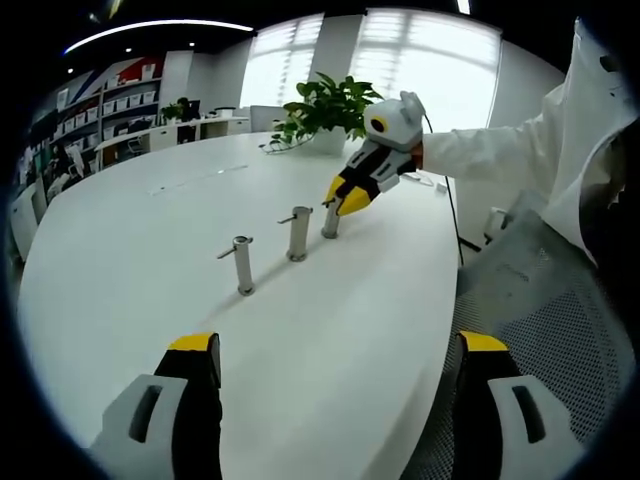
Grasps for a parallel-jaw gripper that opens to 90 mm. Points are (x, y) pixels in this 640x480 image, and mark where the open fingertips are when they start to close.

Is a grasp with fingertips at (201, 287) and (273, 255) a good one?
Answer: Yes

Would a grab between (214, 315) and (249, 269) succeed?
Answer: No

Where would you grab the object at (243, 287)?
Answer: [[219, 260], [264, 276]]

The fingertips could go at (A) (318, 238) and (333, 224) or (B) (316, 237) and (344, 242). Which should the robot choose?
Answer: A

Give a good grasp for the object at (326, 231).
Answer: [[316, 229], [342, 232]]

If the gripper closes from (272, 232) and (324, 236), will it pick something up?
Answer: Yes

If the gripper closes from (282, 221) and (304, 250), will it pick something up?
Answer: Yes

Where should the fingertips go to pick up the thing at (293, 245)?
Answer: [[275, 227], [321, 241]]

